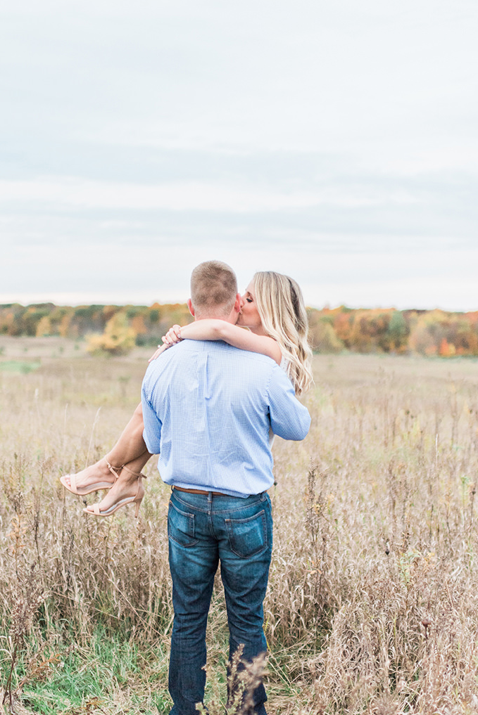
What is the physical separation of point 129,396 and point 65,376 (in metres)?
6.33

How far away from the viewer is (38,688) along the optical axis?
3.00 m

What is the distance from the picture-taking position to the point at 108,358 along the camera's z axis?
32.0m

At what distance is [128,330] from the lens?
3603 cm

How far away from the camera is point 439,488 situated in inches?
205

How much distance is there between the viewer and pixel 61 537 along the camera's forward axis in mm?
3799

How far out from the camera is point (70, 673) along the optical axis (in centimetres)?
316

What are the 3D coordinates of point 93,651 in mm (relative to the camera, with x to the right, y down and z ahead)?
(-819, 1654, 3319)

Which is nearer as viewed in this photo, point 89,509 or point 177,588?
point 177,588

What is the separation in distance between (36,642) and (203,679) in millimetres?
1074

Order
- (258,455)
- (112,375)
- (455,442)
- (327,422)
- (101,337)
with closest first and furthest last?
(258,455) < (455,442) < (327,422) < (112,375) < (101,337)

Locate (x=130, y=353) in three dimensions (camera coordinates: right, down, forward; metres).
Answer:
(-6.15, -0.23, 33.94)

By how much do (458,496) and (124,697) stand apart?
3.10 meters

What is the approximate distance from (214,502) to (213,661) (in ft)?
4.69

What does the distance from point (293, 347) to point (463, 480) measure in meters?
2.93

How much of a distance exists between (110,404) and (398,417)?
765 cm

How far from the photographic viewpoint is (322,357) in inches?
1126

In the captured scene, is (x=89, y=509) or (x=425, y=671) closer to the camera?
(x=425, y=671)

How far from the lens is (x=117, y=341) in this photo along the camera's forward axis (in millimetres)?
34844

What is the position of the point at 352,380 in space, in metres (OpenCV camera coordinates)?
(3.02, 0.63, 16.08)

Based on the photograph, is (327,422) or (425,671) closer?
(425,671)

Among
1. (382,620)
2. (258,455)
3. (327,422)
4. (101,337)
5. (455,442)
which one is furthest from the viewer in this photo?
(101,337)

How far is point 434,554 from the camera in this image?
3.34m
